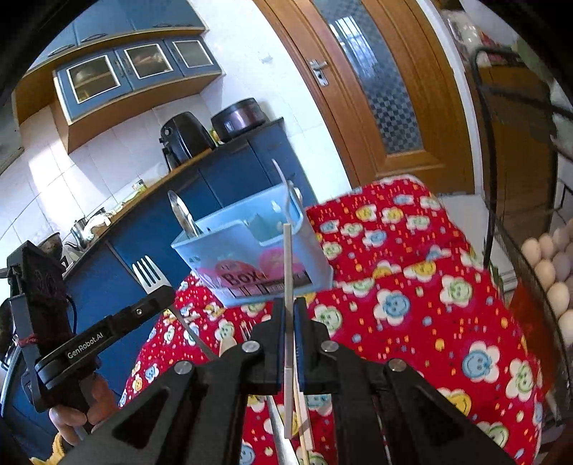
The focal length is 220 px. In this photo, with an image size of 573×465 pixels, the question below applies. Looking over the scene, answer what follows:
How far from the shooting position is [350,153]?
4.188 ft

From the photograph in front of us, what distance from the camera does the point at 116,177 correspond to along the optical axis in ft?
2.937

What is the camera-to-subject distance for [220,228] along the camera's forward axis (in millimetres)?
238

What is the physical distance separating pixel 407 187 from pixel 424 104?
0.991 meters

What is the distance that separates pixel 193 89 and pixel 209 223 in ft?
4.904

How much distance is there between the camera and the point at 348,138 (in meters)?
1.212

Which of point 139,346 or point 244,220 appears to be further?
point 139,346

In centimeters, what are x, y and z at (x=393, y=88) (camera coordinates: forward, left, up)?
(87.6, -59.0, 89.6)

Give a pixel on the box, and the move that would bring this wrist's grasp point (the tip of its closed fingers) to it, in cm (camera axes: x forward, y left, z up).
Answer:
(250,258), offset (12.7, 4.4, 2.5)

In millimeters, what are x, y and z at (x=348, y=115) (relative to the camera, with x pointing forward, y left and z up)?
(1105, -367, 795)

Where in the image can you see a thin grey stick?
(287, 286)

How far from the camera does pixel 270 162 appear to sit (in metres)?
1.197

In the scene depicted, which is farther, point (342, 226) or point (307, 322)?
point (342, 226)

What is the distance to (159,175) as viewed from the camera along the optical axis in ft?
3.653

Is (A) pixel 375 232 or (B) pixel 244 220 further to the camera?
(A) pixel 375 232

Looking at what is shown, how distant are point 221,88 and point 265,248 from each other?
1611 mm

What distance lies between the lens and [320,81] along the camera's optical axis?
3.326 ft

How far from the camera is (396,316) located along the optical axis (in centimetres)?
19.5

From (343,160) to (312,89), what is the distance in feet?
1.662
